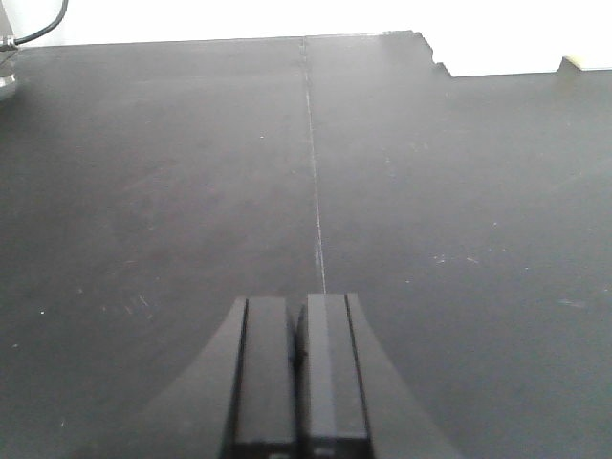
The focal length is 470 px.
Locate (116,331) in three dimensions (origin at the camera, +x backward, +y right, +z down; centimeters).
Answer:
(-28.6, -10.8, 7.4)

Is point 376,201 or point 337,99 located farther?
point 337,99

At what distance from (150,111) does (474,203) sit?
0.368 m

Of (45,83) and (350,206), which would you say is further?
(45,83)

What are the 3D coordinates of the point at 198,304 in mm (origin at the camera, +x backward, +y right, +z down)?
(-300, -62, 61)

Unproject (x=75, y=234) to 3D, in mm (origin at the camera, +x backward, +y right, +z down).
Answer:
(-364, -170, 20)

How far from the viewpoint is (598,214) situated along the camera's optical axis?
0.358 meters

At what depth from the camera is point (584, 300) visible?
29.0cm

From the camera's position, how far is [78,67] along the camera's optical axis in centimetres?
67.2

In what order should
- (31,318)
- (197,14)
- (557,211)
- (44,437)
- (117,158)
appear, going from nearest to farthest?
(44,437) < (31,318) < (557,211) < (117,158) < (197,14)

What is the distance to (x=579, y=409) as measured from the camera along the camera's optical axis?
0.234m

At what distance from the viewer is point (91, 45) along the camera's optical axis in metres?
0.748

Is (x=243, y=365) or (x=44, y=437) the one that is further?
(x=44, y=437)

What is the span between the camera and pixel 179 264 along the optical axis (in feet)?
1.087

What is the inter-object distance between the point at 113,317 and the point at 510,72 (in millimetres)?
529

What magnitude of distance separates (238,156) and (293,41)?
34.9 cm

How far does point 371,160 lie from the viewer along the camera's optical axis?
0.436 m

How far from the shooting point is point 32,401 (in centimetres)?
25.0

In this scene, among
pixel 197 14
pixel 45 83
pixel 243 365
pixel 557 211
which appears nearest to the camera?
pixel 243 365

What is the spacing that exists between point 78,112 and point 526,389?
522 millimetres

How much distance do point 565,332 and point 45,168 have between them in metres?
0.443

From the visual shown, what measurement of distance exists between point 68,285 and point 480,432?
26.5 centimetres

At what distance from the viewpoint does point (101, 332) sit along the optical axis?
285 millimetres
